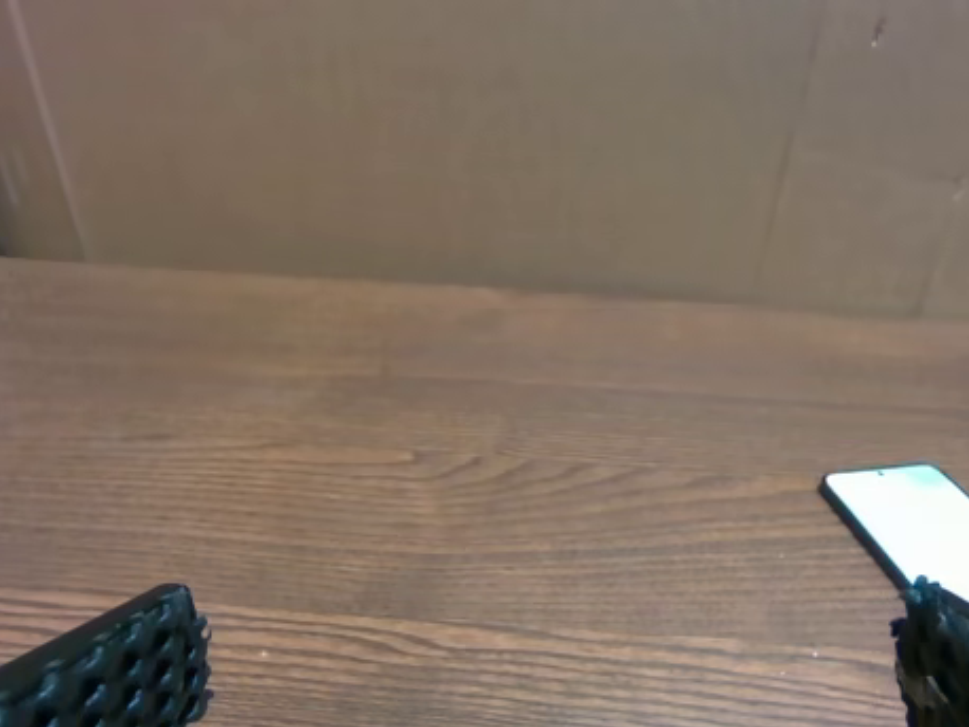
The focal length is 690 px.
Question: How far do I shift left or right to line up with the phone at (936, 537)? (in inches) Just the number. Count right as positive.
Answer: 8.0

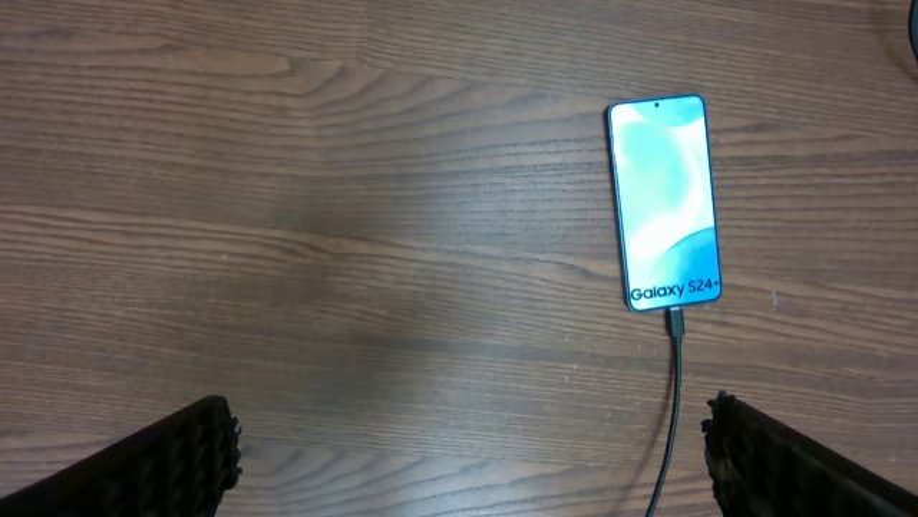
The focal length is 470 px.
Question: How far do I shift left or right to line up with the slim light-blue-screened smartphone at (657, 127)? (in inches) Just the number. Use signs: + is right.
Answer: 5.8

